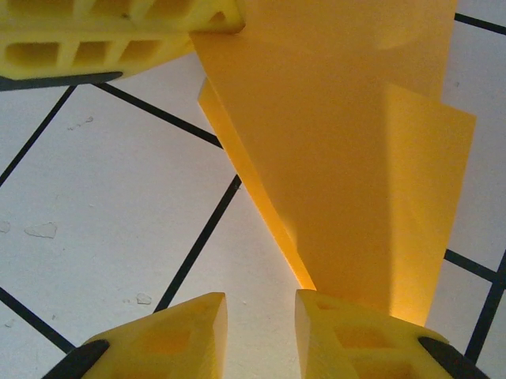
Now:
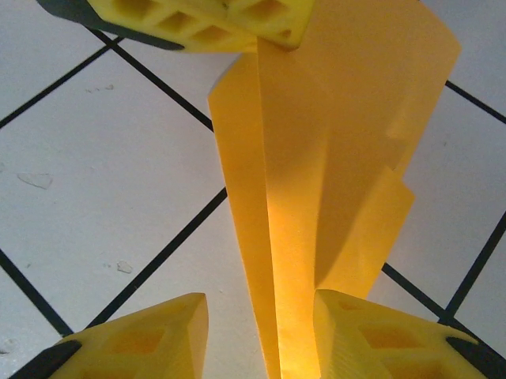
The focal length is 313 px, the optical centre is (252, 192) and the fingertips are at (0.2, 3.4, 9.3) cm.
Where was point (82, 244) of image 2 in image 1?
[98, 285]
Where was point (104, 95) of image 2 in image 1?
[86, 128]
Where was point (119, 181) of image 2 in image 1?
[120, 212]
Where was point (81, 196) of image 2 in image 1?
[86, 236]
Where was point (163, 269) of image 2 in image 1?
[182, 292]
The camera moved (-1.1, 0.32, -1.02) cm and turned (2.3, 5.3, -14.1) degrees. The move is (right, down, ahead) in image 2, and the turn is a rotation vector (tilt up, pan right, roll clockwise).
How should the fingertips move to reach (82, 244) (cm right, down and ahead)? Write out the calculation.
Match in image 1: (98, 285)
Lens distortion: small
Without the rotation = (98, 285) rotated by (-2.3, -5.3, 14.1) degrees = (37, 257)
Disparity in x = 37 − 82 = -45 px
Pixels from centre = 37 − 252 = -215 px
Depth = (focal length × move right − pixels from centre × move ahead) / disparity = (313 × (-1.1) − (-215) × (-1.02)) / (-45) = (-344.3 − 219.3) / (-45) = -563.6 / (-45) = 12.5 cm
Right of the camera = (x − centre x) × depth / focal length = (82 − 252) × 12.5 / 313 = -6.8 cm
Down from the camera = (y − centre y) × depth / focal length = (244 − 192) × 12.5 / 313 = 2.1 cm
Offset = (right, down, depth) − fingertips = (-6.8, 2.1, 12.5) − (0.2, 3.4, 9.3) = (-7.0, -1.3, 3.2) cm
Is that point where the fingertips would close? no
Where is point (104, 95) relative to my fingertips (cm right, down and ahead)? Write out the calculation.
Match in image 1: (86, 128)
Lens distortion: small
Without the rotation = (86, 128) rotated by (-2.3, -5.3, 14.1) degrees = (70, 94)
Disparity in x = 70 − 104 = -34 px
Pixels from centre = 70 − 252 = -182 px
Depth = (focal length × move right − pixels from centre × move ahead) / disparity = (313 × (-1.1) − (-182) × (-1.02)) / (-34) = (-344.3 − 185.64) / (-34) = -529.94 / (-34) = 15.6 cm
Right of the camera = (x − centre x) × depth / focal length = (104 − 252) × 15.6 / 313 = -7.4 cm
Down from the camera = (y − centre y) × depth / focal length = (95 − 192) × 15.6 / 313 = -4.8 cm
Offset = (right, down, depth) − fingertips = (-7.4, -4.8, 15.6) − (0.2, 3.4, 9.3) = (-7.6, -8.2, 6.3) cm
Is that point where the fingertips would close? no
